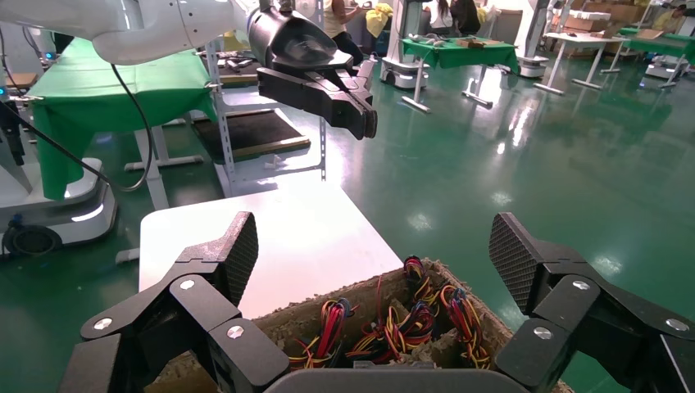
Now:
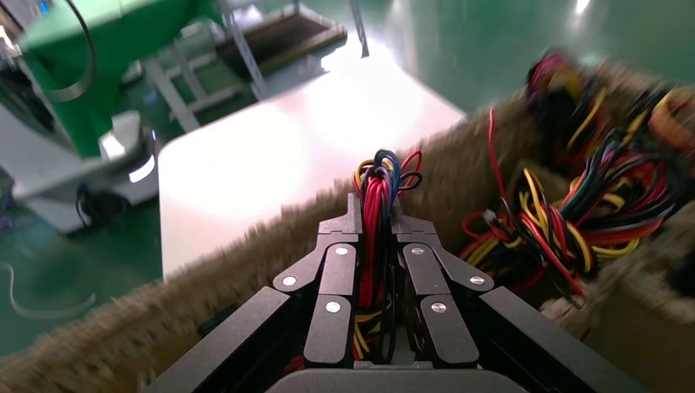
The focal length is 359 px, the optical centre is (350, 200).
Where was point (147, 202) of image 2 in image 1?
[81, 245]
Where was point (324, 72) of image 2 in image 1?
[286, 170]
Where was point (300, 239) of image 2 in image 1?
[295, 318]
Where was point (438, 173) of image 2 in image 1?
[360, 298]
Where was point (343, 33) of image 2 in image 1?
[308, 143]
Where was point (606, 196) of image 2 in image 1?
[416, 323]
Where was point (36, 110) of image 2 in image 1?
[15, 144]
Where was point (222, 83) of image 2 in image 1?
[185, 148]
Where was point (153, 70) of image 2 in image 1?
[141, 137]
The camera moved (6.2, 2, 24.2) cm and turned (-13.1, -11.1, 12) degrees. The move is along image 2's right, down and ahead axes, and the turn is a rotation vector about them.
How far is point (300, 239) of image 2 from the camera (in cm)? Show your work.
In image 1: (295, 318)
Lens distortion: small
Corrected for the turn = (295, 318) rotated by (13.1, 11.1, -12) degrees = (382, 233)
Parallax in x = 382 − 300 = 82 px
Pixels from centre = 382 − 350 = 32 px
Depth = (focal length × move right − pixels from centre × move ahead) / parallax = (359 × 6.2 − 32 × 24.2) / 82 = (2225.8 − 774.4) / 82 = 1451.4 / 82 = 17.7 cm
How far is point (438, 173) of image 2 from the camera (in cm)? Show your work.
In image 1: (360, 298)
Lens distortion: small
Corrected for the turn = (360, 298) rotated by (13.1, 11.1, -12) degrees = (441, 204)
Parallax in y = 204 − 173 = 31 px
Pixels from centre = 204 − 200 = 4 px
Depth = (focal length × move down − pixels from centre × move ahead) / parallax = (359 × 2 − 4 × 24.2) / 31 = (718 − 96.8) / 31 = 621.2 / 31 = 20.0 cm
